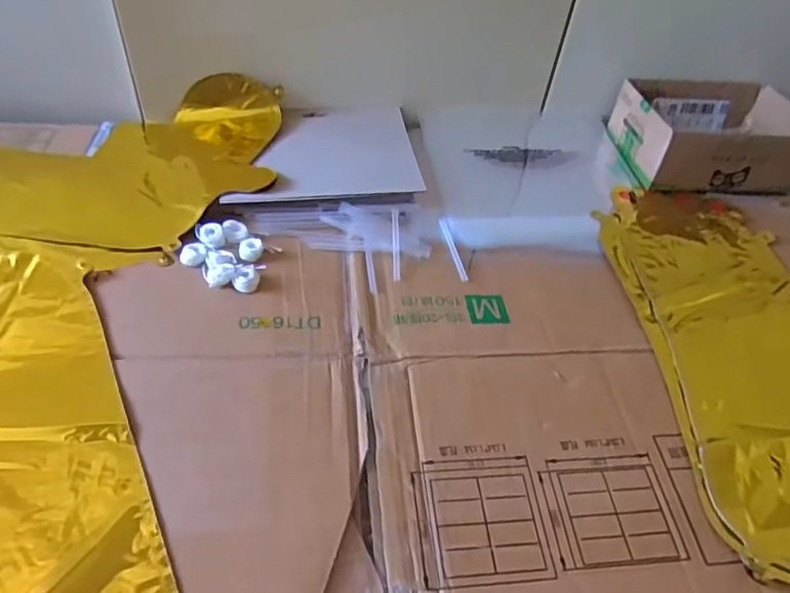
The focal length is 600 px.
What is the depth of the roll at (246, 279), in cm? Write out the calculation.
Edges: (246, 265), (246, 294)
Real size ≈ 2.4 cm
Apparent size = 294 - 265 = 29 px
Distance = focal length * real size / apparent size = 600 * 2.4 / 29 = 49.7 cm
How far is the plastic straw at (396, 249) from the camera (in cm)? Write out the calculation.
Edges: (394, 208), (397, 281)
Real size ≈ 6.5 cm
Apparent size = sqrt((397 - 394)^2 + (281 - 208)^2) = 73 px
Distance = focal length * real size / apparent size = 600 * 6.5 / 73 = 53.4 cm
